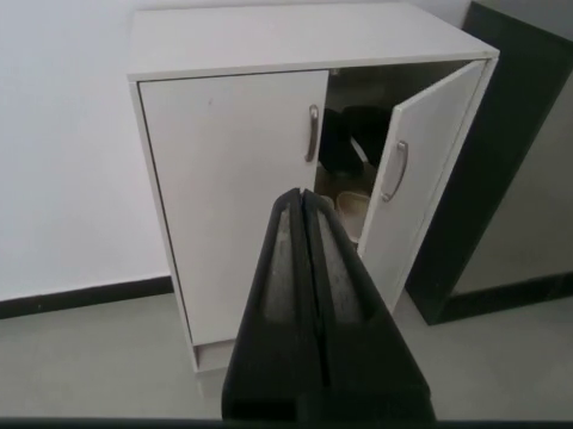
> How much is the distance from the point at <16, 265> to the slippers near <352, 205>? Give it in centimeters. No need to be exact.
83 cm.
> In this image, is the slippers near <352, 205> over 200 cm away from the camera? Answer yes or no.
No.
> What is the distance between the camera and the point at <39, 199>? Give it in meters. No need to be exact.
0.82 m.
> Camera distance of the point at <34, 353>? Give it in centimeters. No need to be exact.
96 cm.
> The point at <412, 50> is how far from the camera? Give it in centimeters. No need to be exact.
54 cm.
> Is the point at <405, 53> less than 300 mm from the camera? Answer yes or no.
No.
